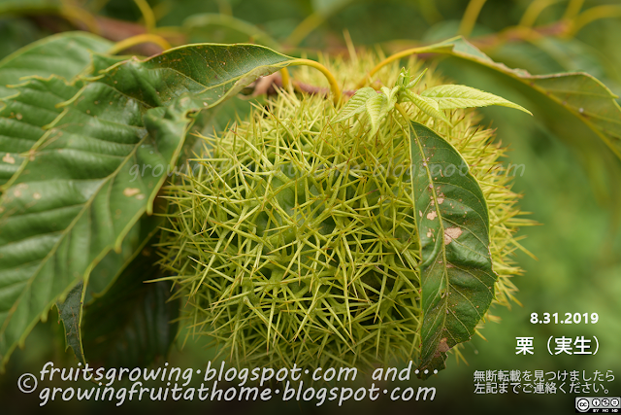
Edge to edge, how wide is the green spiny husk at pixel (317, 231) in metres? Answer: 0.088 meters
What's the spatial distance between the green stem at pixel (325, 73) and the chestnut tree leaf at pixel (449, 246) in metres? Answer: 0.056 meters
